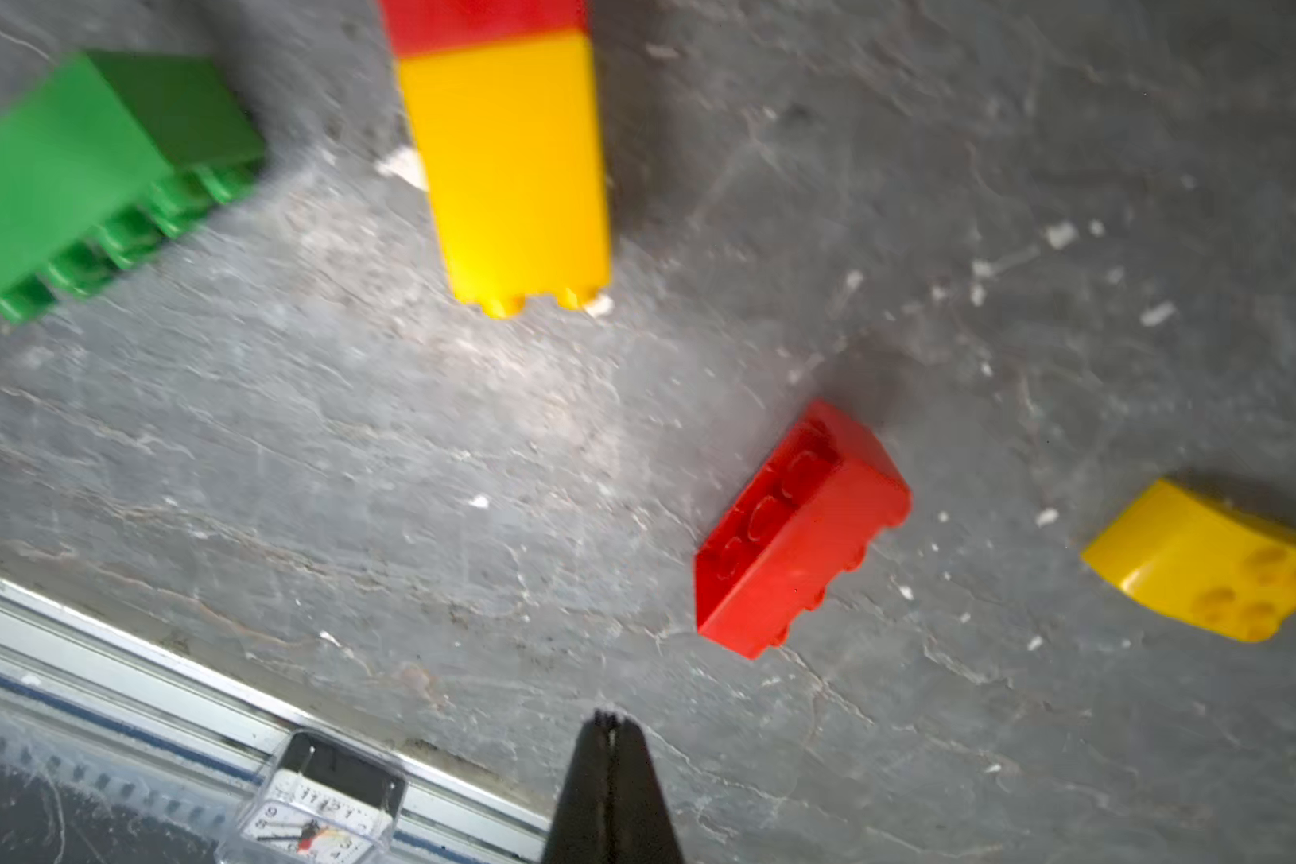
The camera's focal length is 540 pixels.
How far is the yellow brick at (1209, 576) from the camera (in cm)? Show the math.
Physical span ~ 3.5 cm
Edges: (1191, 624), (1235, 511)
Span in pixels = sqrt((1235 - 1191)**2 + (624 - 511)**2) = 121 px
Distance = focal length * physical span / span in pixels = 540 * 3.5 / 121 = 15.6 cm
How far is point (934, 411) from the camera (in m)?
0.15
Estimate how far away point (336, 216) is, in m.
0.13
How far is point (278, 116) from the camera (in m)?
0.12
